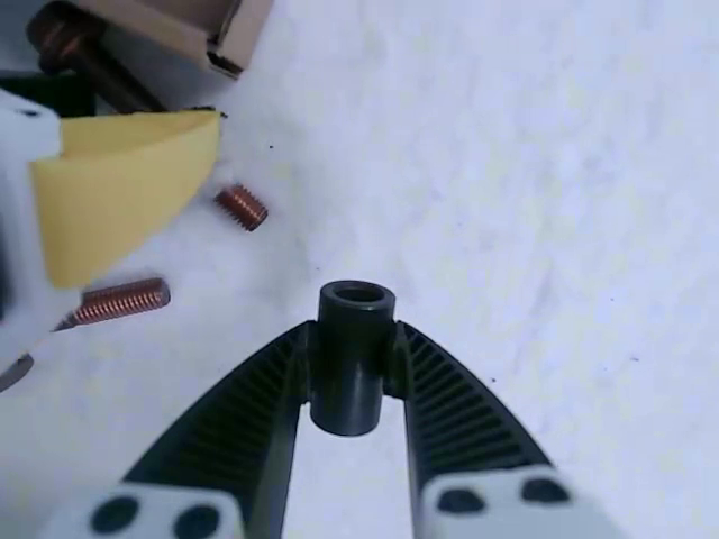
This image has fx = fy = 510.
How long do you think the short bolt @ (242, 208) is? Answer in mm. Leave out the unit.
14

Quick one: the longer bolt @ (118, 301) or the dark sleeve, which is farther out from the camera?
longer bolt

